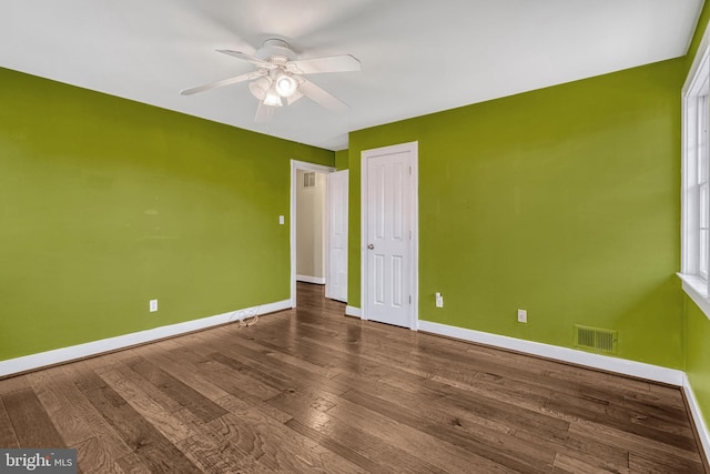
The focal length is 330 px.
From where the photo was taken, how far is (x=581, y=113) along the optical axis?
285cm

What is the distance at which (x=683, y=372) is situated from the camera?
2480mm

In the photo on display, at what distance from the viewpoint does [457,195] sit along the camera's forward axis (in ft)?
11.7

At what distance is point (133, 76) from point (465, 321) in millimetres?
3803

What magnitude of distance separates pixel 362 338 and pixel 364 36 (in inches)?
111

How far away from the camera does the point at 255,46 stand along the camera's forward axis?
2252mm

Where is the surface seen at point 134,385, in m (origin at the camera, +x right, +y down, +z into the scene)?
(-1.65, 1.12, 2.51)

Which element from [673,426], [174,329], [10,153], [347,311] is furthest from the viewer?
[347,311]

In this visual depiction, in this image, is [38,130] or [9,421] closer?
[9,421]

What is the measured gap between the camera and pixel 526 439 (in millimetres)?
1909

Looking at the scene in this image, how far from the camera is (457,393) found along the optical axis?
243 cm

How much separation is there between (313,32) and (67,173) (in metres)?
2.53

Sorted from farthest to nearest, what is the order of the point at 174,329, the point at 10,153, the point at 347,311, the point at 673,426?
the point at 347,311 → the point at 174,329 → the point at 10,153 → the point at 673,426

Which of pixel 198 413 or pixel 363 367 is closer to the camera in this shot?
pixel 198 413

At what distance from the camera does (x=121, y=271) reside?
328cm

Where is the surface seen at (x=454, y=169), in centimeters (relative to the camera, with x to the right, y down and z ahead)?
(107, -73, 360)

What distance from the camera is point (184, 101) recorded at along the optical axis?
11.0 ft

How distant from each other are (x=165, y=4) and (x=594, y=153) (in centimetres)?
325

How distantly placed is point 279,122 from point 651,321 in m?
4.05

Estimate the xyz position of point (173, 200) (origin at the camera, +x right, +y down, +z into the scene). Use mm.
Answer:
(-1983, -400, 3660)

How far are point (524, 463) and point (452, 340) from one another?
1864 millimetres

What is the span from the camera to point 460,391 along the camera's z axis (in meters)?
2.46
